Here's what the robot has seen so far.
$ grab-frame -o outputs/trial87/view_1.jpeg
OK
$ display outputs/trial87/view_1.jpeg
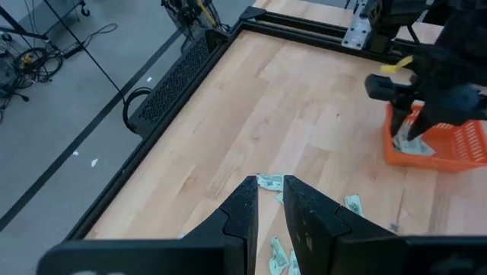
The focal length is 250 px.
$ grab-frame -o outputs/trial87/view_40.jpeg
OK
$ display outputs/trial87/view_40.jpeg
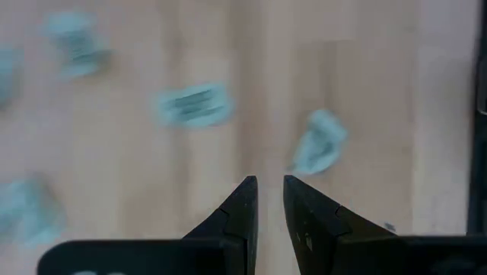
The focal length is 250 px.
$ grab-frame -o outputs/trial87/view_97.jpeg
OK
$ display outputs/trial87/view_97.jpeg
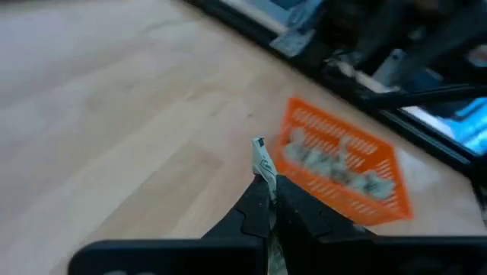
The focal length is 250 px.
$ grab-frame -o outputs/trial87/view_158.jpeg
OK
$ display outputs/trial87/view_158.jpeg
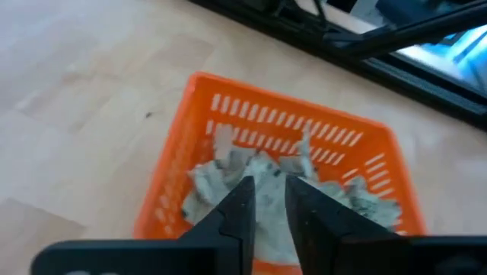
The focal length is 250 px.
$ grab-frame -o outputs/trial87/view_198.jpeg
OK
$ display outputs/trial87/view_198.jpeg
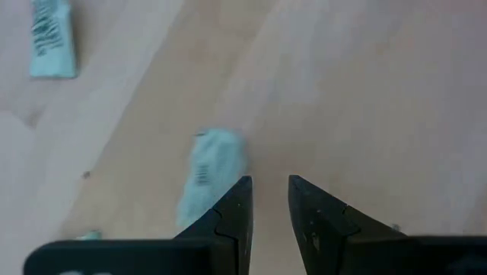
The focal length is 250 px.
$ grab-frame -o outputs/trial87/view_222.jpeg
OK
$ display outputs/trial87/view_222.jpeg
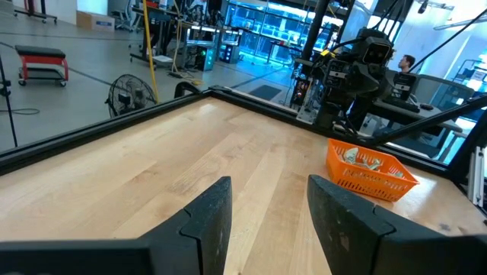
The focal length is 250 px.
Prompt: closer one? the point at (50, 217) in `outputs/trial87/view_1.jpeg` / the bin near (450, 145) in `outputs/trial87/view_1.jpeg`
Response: bin near (450, 145) in `outputs/trial87/view_1.jpeg`

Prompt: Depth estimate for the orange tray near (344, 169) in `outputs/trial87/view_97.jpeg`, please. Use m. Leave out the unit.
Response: 0.300

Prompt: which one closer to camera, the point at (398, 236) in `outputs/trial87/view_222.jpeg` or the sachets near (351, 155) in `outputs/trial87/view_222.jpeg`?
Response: point at (398, 236) in `outputs/trial87/view_222.jpeg`

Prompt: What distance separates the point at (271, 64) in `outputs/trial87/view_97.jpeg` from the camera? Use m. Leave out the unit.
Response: 0.457

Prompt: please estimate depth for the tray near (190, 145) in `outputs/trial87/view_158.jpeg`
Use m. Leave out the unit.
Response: 0.166

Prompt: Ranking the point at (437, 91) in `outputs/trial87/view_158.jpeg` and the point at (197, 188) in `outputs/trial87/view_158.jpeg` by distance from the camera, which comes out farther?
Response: point at (437, 91) in `outputs/trial87/view_158.jpeg`

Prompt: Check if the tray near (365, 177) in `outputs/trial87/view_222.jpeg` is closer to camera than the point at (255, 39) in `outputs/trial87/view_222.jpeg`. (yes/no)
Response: yes

